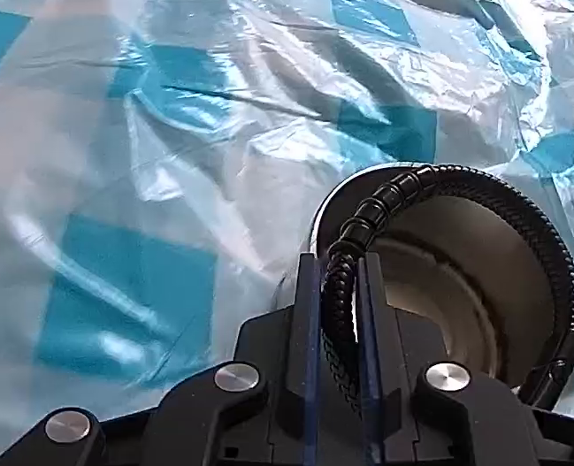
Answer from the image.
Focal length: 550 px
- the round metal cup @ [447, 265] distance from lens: 194 millimeters
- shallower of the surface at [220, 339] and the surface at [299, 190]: the surface at [220, 339]
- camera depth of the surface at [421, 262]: 195 millimeters
